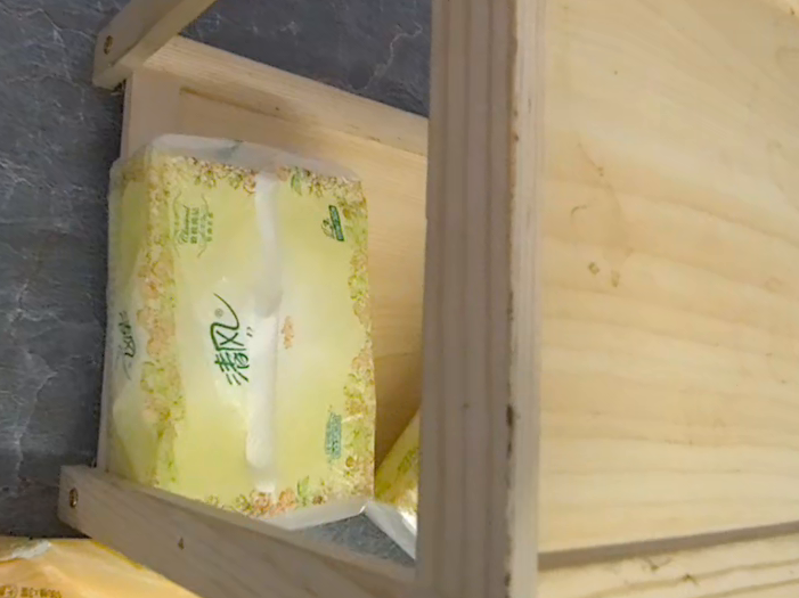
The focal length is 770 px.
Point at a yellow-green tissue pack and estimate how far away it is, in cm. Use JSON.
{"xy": [243, 357], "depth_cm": 27.4}
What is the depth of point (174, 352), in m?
0.258
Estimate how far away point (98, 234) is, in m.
0.309
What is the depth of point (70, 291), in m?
0.302
